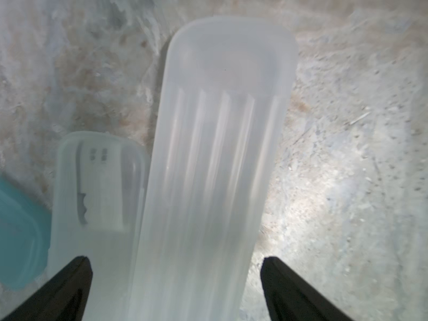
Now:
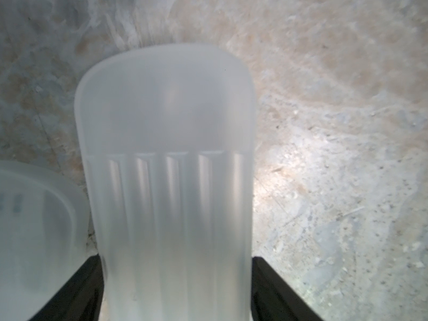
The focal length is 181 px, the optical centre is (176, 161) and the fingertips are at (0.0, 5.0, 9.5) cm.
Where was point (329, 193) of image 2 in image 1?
[330, 106]
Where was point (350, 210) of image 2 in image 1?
[356, 118]
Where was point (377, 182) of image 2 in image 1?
[377, 86]
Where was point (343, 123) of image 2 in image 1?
[327, 43]
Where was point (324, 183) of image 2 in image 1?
[324, 98]
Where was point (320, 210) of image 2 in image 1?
[326, 122]
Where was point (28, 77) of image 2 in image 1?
[91, 68]
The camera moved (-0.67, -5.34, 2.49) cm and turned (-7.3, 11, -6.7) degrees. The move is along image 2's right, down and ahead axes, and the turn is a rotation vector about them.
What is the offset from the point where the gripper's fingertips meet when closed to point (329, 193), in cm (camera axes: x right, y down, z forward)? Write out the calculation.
Same point in image 1: (330, 106)
Lens distortion: small
With the camera's turn undone = (330, 106) rotated by (7.3, -11, 6.7) degrees = (288, 104)
Disparity in y = 104 - 193 = -89 px
Pixels from centre = 104 - 161 = -57 px
Depth = (focal length * move down - pixels from centre * move ahead) / disparity = (181 * (-5.34) - (-57) * 2.49) / (-89) = (-966.54 - (-141.93)) / (-89) = -824.61 / (-89) = 9.3 cm
Right of the camera: about 7.9 cm
Down from the camera: about 1.5 cm
From the fingertips = (right, down, depth) - fingertips = (7.9, 1.5, 9.3) - (0.0, 5.0, 9.5) = (7.9, -3.5, -0.2) cm
Would closing now pinch that exact spot? no
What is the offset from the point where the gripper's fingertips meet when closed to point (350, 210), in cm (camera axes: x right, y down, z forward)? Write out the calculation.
Same point in image 1: (356, 118)
Lens distortion: small
With the camera's turn undone = (356, 118) rotated by (7.3, -11, 6.7) degrees = (305, 118)
Disparity in y = 118 - 210 = -92 px
Pixels from centre = 118 - 161 = -43 px
Depth = (focal length * move down - pixels from centre * move ahead) / disparity = (181 * (-5.34) - (-43) * 2.49) / (-92) = (-966.54 - (-107.07)) / (-92) = -859.47 / (-92) = 9.3 cm
Right of the camera = (x - centre x) * depth / focal length = (350 - 176) * 9.3 / 181 = 8.9 cm
Down from the camera = (y - centre y) * depth / focal length = (210 - 161) * 9.3 / 181 = 2.5 cm
From the fingertips = (right, down, depth) - fingertips = (8.9, 2.5, 9.3) - (0.0, 5.0, 9.5) = (8.9, -2.5, -0.2) cm
Would closing now pinch that exact spot? no
